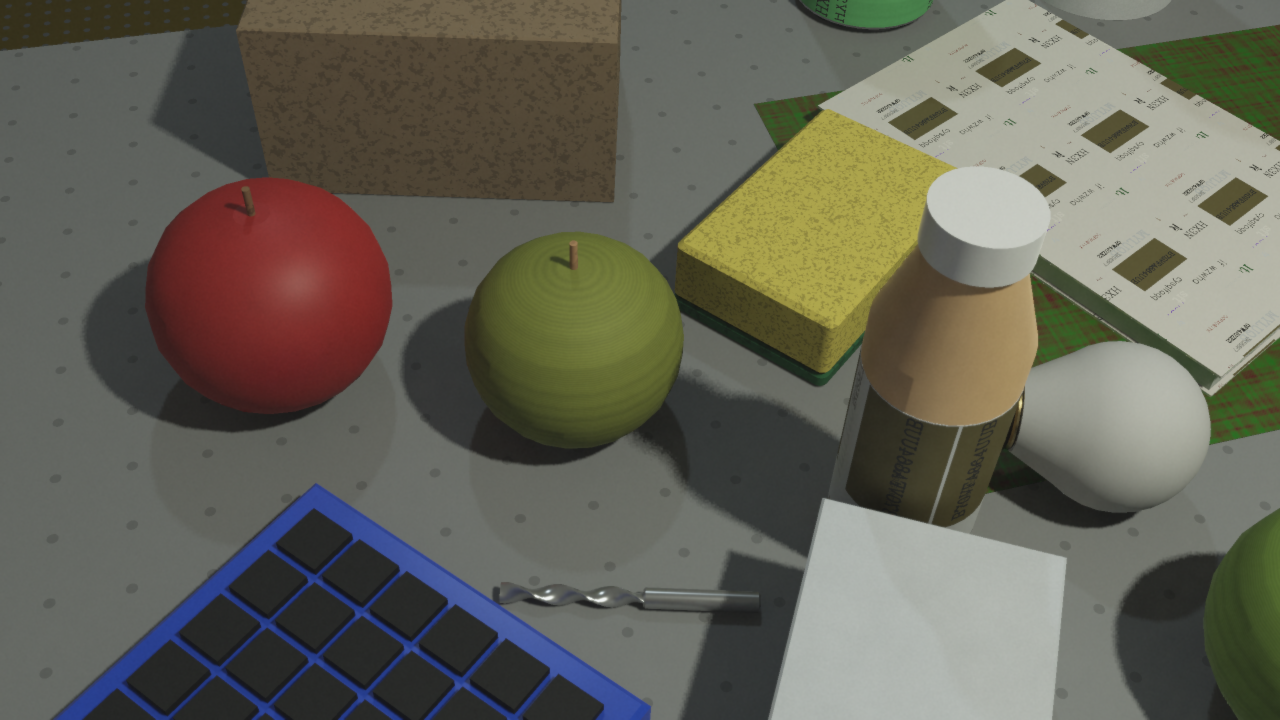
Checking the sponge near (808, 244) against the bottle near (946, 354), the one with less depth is the bottle.
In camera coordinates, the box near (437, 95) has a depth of 504 millimeters.
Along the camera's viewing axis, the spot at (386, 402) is 470 millimeters out.
